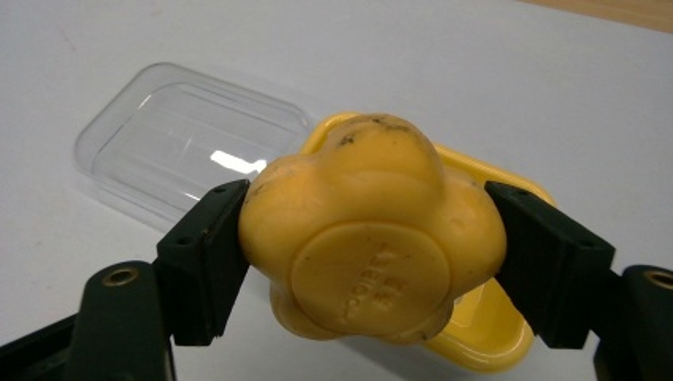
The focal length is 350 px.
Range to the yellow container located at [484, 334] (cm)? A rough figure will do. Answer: The camera is 15 cm from the yellow container located at [484, 334].
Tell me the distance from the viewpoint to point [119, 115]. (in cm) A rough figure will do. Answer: It's 24 cm away.
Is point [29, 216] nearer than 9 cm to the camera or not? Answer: no
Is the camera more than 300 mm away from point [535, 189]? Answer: no
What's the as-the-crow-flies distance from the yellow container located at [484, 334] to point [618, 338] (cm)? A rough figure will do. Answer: Close to 10 cm.
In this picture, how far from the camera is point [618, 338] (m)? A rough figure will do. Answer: I'd estimate 0.06 m.
